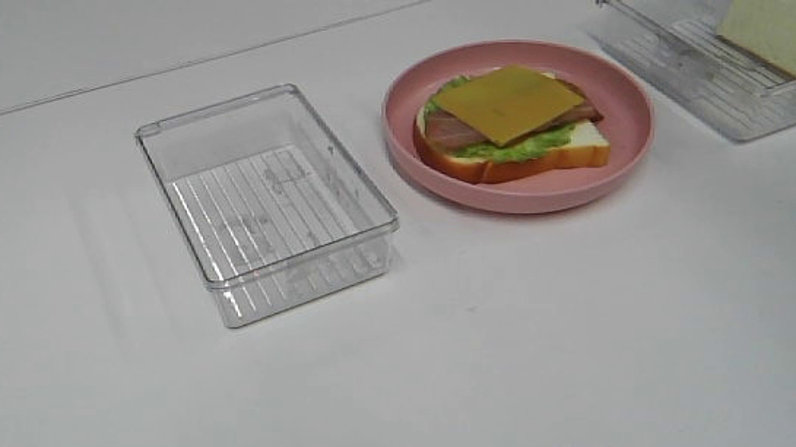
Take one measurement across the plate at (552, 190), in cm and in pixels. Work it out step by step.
Physical size: about 20.4 cm
Edge pixels: (384, 127), (652, 127)
Size in pixels = 652 - 384 = 268 px
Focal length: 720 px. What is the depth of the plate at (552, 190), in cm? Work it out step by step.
Distance from the camera = focal length * physical size / size in pixels = 720 * 20.4 / 268 = 54.8 cm
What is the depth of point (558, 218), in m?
0.53
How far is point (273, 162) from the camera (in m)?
0.59
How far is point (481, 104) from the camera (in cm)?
57.1
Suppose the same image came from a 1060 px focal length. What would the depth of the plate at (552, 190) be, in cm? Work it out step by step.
Distance from the camera = focal length * physical size / size in pixels = 1060 * 20.4 / 268 = 80.7 cm
